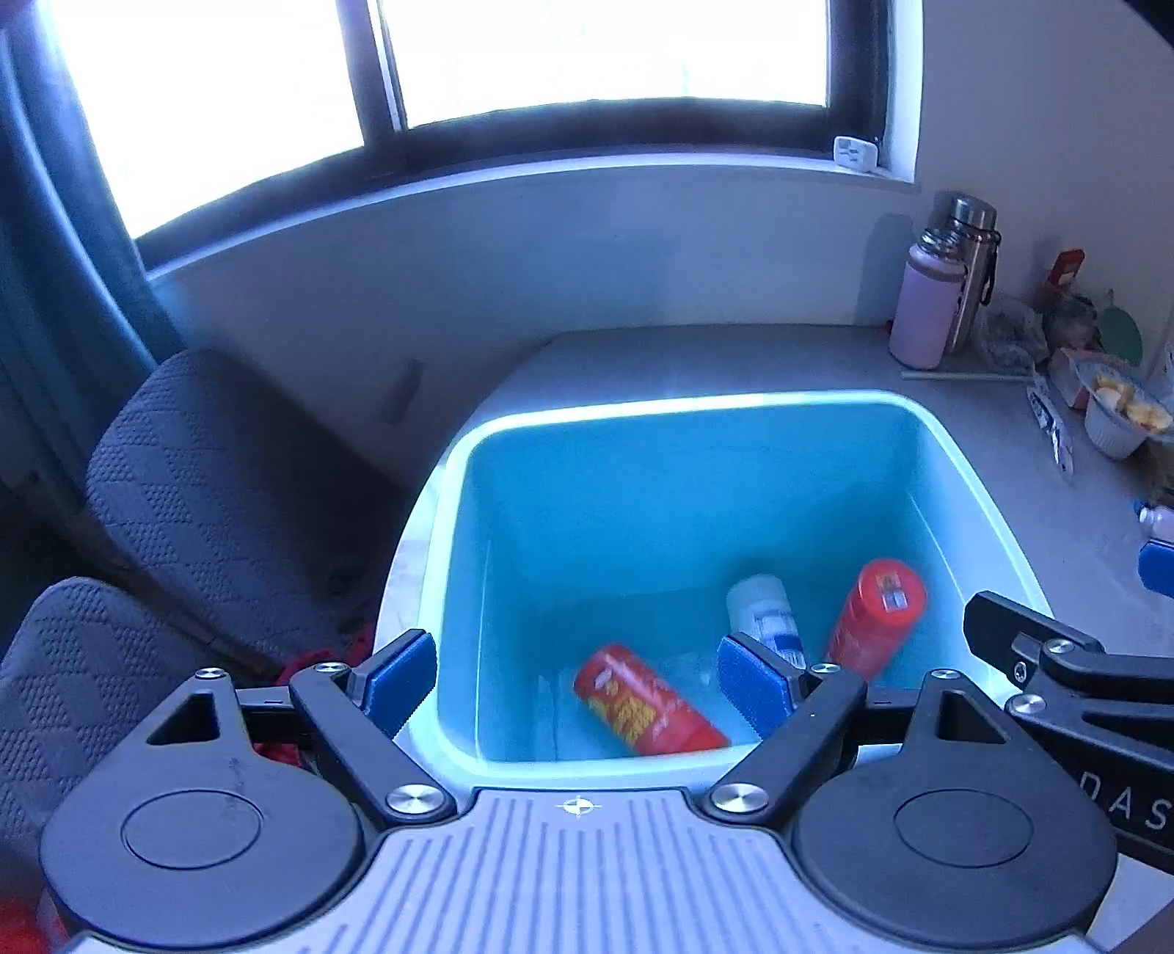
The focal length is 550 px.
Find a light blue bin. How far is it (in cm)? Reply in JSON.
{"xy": [682, 411], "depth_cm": 34.0}
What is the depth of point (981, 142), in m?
0.483
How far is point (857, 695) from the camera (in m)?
0.084
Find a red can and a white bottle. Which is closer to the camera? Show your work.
Red can: at (646, 700), depth ~ 34.5 cm
White bottle: at (764, 612), depth ~ 39.2 cm
Compare the depths: 34.5 < 39.2
Closer: red can
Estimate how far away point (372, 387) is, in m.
0.843
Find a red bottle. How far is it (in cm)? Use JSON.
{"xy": [876, 610], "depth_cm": 31.1}
